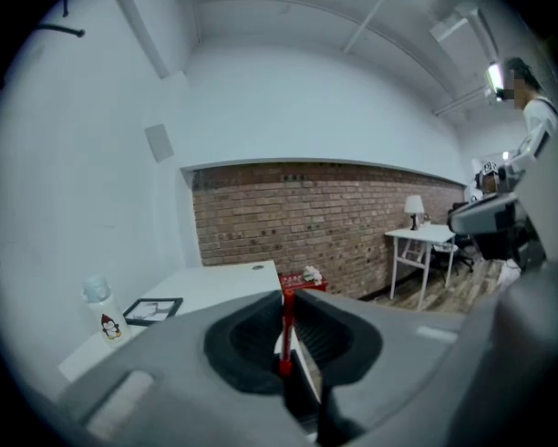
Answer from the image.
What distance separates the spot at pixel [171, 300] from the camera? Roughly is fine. about 38 cm
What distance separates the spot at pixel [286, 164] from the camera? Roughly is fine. about 98 cm
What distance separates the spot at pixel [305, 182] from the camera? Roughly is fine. about 101 cm
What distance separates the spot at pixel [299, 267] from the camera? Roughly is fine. about 103 cm
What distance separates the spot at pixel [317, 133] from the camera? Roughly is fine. about 87 cm
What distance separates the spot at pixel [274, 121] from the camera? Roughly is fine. about 81 cm
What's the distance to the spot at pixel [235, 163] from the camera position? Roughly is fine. about 85 cm
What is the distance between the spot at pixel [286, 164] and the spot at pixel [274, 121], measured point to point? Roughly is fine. about 32 cm
